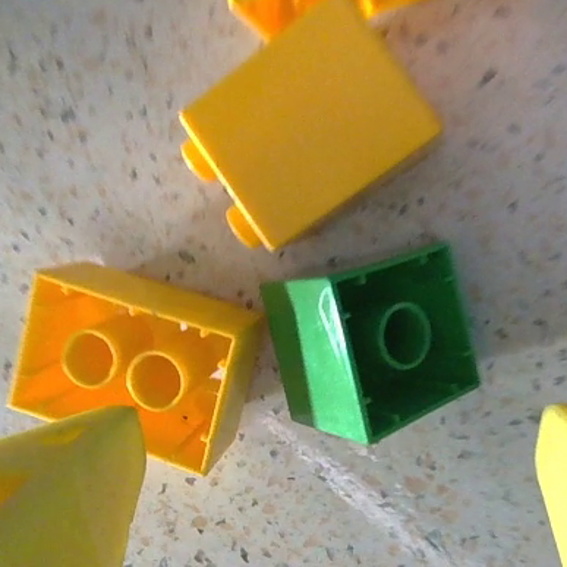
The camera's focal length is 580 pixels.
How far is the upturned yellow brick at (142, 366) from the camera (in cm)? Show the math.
True size ≈ 5.0 cm
Opposite edges: (23, 331), (245, 397)
Apparent size = √((245 − 23)² + (397 − 331)²) = 232 px
Depth = focal length × true size / apparent size = 580 × 5.0 / 232 = 12.5 cm
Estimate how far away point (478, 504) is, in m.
0.132
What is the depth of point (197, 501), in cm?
14.4
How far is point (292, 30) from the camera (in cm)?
10.1
